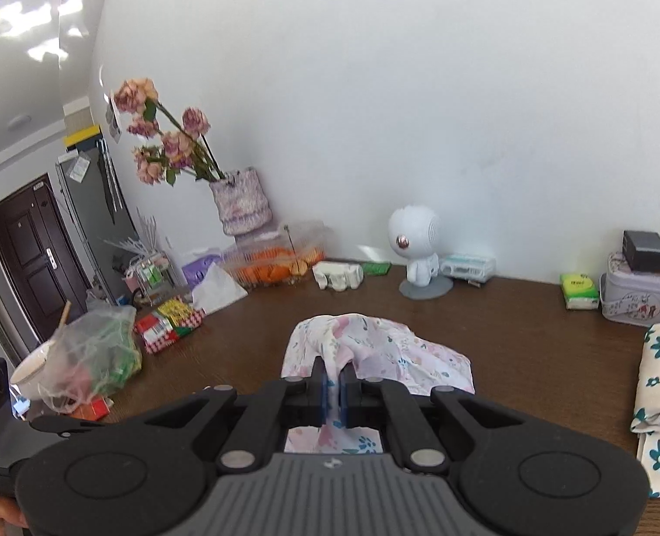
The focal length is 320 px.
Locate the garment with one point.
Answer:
(391, 352)

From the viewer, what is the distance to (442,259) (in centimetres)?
49.9

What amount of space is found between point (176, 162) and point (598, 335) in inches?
33.61

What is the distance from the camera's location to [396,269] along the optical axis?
584mm

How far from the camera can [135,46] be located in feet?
3.549

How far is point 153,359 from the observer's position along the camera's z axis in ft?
1.714

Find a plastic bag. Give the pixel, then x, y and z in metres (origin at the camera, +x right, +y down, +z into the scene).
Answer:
[96,356], at (-0.424, 0.154, 0.458)

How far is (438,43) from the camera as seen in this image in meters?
0.365

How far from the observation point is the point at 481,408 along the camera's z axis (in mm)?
73

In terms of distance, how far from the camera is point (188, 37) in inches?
29.98

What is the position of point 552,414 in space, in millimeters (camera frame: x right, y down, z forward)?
(204, 131, 222)

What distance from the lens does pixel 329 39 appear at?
48.1 centimetres

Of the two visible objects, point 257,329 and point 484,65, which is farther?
point 257,329

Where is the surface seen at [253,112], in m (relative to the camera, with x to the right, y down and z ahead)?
(-0.186, -0.384, 0.716)

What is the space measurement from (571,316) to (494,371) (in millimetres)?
141

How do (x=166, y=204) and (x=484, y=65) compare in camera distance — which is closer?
(x=484, y=65)

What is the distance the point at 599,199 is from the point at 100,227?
3369 mm

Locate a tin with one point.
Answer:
(639,296)

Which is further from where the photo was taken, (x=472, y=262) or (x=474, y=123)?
(x=472, y=262)

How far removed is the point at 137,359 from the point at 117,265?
8.662ft
